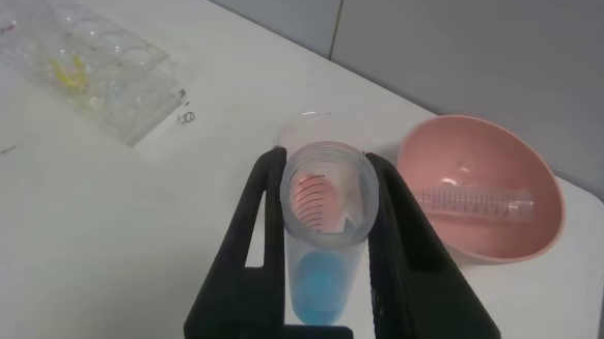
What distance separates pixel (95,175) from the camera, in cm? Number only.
34.2
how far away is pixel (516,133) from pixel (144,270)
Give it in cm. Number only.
43.0
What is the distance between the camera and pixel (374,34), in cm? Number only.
41.2
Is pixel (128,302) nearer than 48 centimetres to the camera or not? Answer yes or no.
Yes.
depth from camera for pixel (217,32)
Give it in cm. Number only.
48.3
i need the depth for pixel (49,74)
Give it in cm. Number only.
40.8
